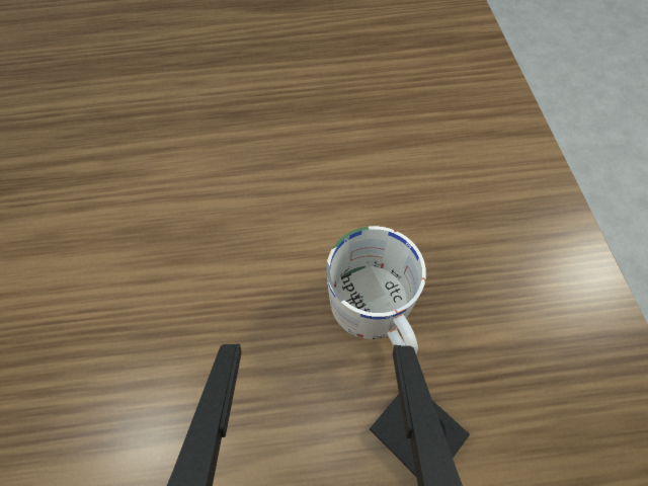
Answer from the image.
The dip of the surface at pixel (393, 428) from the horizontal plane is 0 deg.
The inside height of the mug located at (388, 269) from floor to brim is 7 cm.
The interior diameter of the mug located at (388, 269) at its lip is 8 cm.
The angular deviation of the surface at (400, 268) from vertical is 2 deg.
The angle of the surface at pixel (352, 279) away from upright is 90 deg.
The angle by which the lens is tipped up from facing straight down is 28 deg.
